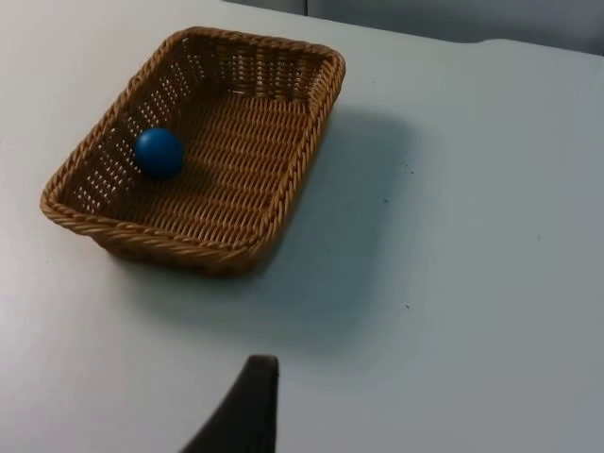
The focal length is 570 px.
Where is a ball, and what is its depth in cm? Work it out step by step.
Position in the image: (159, 152)
Endpoints: (159, 127), (159, 177)
Apparent size = 177 − 127 = 50 px
Real size ≈ 4.4 cm
Distance = focal length × real size / apparent size = 570 × 4.4 / 50 = 50.2 cm
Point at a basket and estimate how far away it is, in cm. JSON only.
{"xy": [152, 236], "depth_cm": 41.7}
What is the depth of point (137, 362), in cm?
42.0
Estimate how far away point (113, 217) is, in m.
0.498
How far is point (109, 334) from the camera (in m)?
0.435
